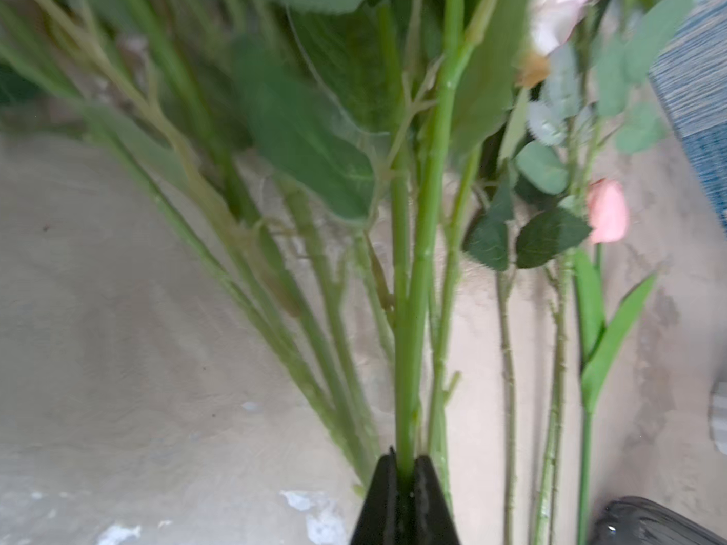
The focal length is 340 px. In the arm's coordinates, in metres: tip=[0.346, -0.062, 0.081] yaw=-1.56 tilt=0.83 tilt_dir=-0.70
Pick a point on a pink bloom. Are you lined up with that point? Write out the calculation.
Pink bloom: at (607, 200)
Going straight down, the gripper lands at: (324, 424)
Offset right in the image ≈ 0.186 m
Offset up in the image ≈ 0.120 m
Image right, in the arm's axes = (cos(yaw), sin(yaw)) = (cos(-1.56), sin(-1.56)) = (0.011, -1.000)
Image up, in the arm's axes = (-sin(yaw), cos(yaw)) = (1.000, 0.011)
Move = offset right · image right + offset up · image up = 0.186 · (0.011, -1.000) + 0.120 · (1.000, 0.011) = (0.122, -0.185) m
New position = tip + move = (0.346, -0.062) + (0.122, -0.185) = (0.468, -0.247) m
Length of the move = √(0.122² + (-0.185)²) = 0.222 m
Lined up (within 0.02 m)? 0.222 ≥ 0.02, so no
